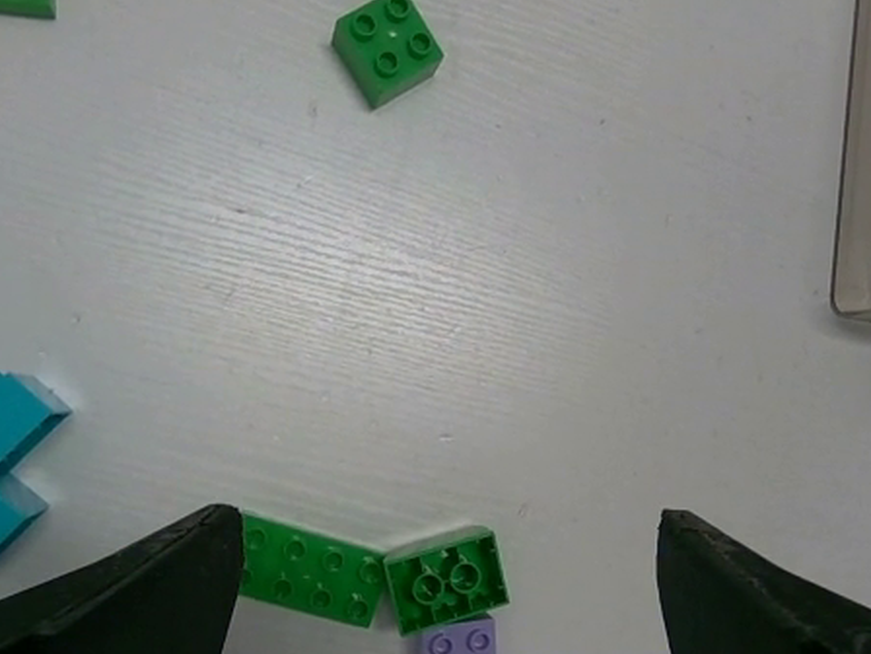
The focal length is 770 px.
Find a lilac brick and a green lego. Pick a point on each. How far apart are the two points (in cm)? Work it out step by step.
Lilac brick: pixel (455, 651), depth ≈ 31.7 cm
Green lego: pixel (385, 47), depth ≈ 29.8 cm
Difference in the image plane ≈ 24.3 cm
Depth difference = 31.7 − 29.8 = 1.9 cm
Distance = √(difference in the image plane² + depth difference²) = √(24.3² + 1.9²) = 24.4 cm
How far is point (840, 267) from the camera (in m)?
0.386
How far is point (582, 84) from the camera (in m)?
0.344
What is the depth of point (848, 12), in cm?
38.4
